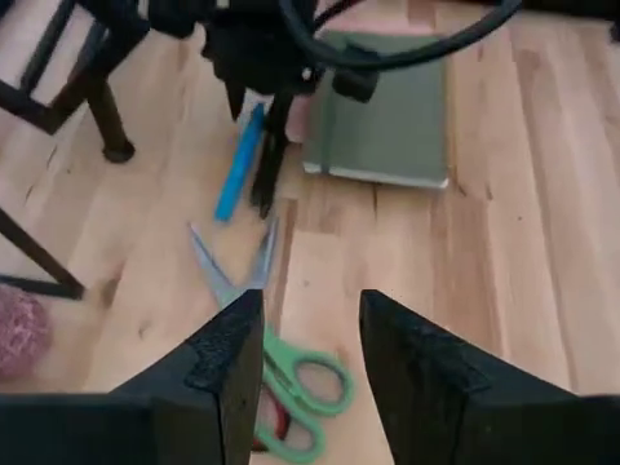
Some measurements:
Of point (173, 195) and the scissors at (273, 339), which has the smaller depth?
scissors at (273, 339)
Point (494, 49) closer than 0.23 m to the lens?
Nope.
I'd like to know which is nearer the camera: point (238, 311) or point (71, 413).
point (71, 413)
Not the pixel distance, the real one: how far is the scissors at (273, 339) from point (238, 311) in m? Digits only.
0.220
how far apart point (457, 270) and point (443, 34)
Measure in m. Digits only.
0.305
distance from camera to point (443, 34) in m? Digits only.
0.507
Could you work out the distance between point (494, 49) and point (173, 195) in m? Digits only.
0.406
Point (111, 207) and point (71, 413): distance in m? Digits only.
0.356
